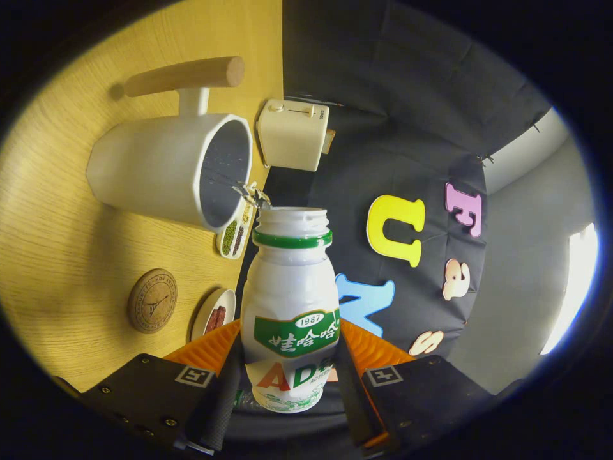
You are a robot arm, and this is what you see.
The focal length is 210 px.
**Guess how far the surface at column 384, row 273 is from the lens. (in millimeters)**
About 807 mm.

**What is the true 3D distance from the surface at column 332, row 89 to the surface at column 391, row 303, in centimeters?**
About 117.2 cm.

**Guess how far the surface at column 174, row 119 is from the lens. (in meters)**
About 0.086 m.

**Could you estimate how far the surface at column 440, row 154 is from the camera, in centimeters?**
About 97.9 cm.

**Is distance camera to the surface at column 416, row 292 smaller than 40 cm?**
No.

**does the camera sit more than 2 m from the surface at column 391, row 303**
No.

